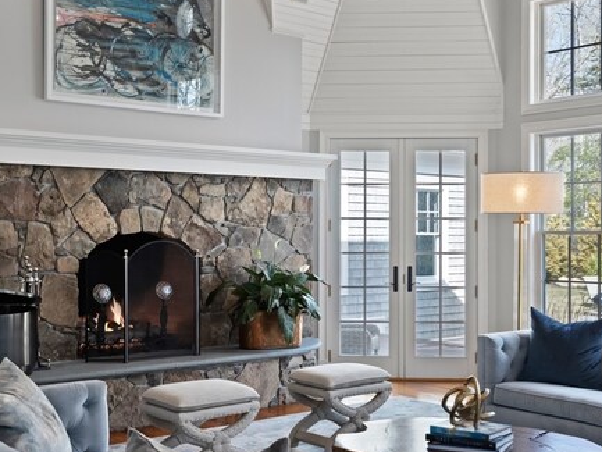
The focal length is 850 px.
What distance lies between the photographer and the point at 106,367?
17.7 feet

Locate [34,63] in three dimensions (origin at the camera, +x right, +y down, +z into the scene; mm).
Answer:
(-1727, -1053, 5566)

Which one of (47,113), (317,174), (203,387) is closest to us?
(203,387)

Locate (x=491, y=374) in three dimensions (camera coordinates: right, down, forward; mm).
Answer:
(1153, 900, 5076)

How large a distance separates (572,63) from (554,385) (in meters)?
3.02

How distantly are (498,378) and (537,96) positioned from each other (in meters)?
2.90

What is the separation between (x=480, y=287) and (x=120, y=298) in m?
3.18

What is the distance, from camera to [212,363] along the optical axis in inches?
230

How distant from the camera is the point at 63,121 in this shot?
18.6 feet

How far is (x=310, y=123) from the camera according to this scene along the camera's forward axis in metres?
7.43

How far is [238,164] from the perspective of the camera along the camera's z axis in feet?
20.9

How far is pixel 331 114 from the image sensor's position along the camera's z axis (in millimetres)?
7400

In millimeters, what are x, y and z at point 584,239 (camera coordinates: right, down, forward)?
(2267, 111, 6686)

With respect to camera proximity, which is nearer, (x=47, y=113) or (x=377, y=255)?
(x=47, y=113)

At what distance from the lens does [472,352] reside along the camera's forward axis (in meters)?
7.35

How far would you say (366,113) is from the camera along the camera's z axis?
737 centimetres

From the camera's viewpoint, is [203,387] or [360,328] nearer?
[203,387]

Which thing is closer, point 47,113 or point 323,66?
point 47,113

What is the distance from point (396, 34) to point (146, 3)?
2.22 meters

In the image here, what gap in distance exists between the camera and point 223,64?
20.9 ft

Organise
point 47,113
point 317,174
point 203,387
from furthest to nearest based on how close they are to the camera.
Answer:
point 317,174, point 47,113, point 203,387

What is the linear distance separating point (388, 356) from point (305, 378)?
2646mm

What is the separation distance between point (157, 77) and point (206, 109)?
17.6 inches
